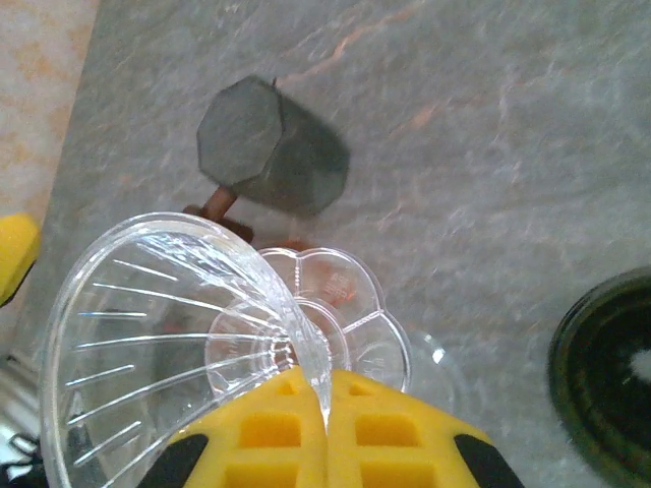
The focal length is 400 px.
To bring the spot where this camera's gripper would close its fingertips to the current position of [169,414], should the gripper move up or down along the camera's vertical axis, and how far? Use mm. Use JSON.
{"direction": "down", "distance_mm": 31}

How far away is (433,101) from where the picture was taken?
12.53 inches

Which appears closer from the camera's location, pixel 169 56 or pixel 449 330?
pixel 449 330

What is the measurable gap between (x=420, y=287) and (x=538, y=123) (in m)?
0.144

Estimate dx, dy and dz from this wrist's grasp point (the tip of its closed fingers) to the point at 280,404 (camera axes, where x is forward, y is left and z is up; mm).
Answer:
(-21, 9, 5)

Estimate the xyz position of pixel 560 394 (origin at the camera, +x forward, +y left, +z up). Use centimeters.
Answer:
(18.5, -10.9, -7.3)

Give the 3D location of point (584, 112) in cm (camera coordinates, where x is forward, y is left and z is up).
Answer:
(26.6, -17.2, 8.7)

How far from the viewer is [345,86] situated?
36.1 centimetres

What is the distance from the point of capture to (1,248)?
0.247 meters

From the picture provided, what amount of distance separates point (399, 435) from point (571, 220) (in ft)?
0.802

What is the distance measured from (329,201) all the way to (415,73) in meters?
0.129

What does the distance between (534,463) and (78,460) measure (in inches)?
10.04

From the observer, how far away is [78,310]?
130 millimetres

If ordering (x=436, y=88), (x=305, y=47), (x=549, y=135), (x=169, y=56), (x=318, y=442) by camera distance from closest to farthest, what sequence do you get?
(x=318, y=442), (x=549, y=135), (x=436, y=88), (x=305, y=47), (x=169, y=56)

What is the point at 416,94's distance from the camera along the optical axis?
1.071 ft

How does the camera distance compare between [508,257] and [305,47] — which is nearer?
[508,257]

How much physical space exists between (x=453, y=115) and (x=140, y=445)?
0.953ft

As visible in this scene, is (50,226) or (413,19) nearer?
(413,19)

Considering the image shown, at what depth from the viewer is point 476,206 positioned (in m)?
0.291

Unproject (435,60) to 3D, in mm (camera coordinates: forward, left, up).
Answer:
(323, -87, 147)

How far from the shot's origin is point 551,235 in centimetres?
26.5

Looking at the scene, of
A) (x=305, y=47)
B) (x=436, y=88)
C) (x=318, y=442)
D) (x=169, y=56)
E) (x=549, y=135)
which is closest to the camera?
(x=318, y=442)

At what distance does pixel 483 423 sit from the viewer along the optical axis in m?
0.268

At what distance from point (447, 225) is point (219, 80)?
1.003ft

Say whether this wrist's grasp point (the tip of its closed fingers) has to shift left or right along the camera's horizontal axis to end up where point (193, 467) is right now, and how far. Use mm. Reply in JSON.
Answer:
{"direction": "left", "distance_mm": 19}

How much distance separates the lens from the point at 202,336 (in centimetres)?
15.5

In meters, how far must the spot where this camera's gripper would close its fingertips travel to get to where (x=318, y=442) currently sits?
0.033
